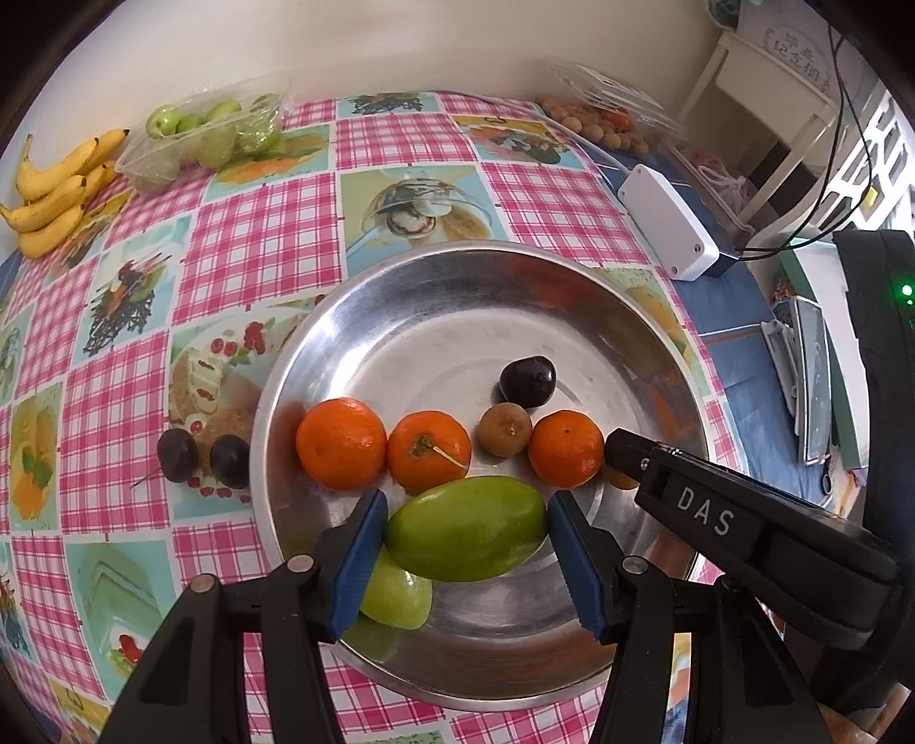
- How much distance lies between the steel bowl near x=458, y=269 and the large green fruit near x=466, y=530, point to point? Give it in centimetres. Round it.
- 14 cm
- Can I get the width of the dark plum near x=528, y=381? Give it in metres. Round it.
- 0.03 m
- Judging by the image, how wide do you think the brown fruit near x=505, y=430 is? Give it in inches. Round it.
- 1 in
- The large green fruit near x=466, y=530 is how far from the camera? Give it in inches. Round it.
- 4 in
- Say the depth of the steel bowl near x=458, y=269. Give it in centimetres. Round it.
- 18 cm
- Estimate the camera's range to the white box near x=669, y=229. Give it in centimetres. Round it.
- 24 cm
